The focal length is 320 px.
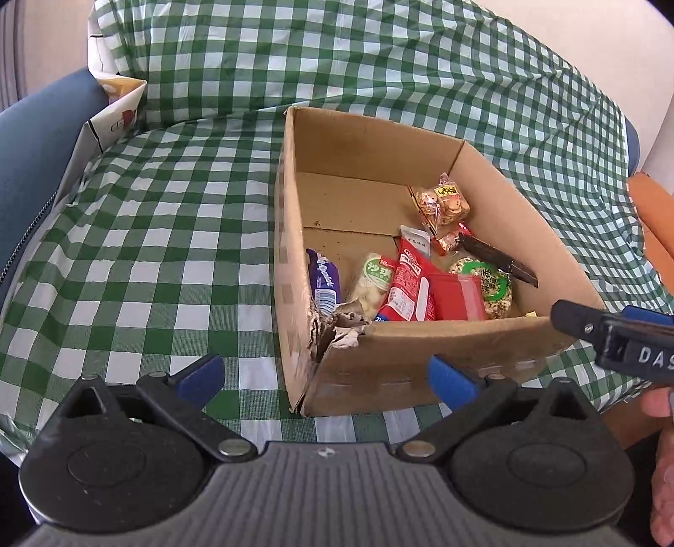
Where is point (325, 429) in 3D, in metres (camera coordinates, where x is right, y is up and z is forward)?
(-0.003, -0.119, 0.232)

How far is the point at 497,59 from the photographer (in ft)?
1.793

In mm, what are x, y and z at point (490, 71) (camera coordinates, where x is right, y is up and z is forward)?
(390, 506, 556)

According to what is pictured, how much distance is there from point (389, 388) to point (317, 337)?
0.086 m

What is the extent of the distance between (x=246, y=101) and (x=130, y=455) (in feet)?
1.995

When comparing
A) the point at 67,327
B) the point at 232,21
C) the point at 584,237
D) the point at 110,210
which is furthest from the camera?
the point at 584,237

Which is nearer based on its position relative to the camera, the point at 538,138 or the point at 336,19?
the point at 336,19

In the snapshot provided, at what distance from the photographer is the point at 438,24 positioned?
1.594 feet

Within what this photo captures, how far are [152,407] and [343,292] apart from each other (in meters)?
0.237

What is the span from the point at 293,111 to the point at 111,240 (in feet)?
0.914

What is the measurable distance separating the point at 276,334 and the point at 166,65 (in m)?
0.528

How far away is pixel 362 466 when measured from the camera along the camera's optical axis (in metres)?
0.055

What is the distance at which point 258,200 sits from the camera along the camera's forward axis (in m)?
0.419

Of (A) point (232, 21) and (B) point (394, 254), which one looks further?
(A) point (232, 21)

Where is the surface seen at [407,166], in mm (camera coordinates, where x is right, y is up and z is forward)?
(121, 176, 449)

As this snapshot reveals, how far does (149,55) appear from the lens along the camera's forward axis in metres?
0.393

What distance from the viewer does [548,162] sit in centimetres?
71.5

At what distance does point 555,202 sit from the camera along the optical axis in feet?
2.300

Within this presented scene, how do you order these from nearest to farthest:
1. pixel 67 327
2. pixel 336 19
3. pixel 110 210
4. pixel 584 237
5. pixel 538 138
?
pixel 67 327, pixel 110 210, pixel 336 19, pixel 584 237, pixel 538 138

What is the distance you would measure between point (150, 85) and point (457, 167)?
0.574 metres

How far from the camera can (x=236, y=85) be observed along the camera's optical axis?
0.482m

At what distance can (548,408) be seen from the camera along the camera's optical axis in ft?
0.210

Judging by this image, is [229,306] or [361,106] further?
[361,106]
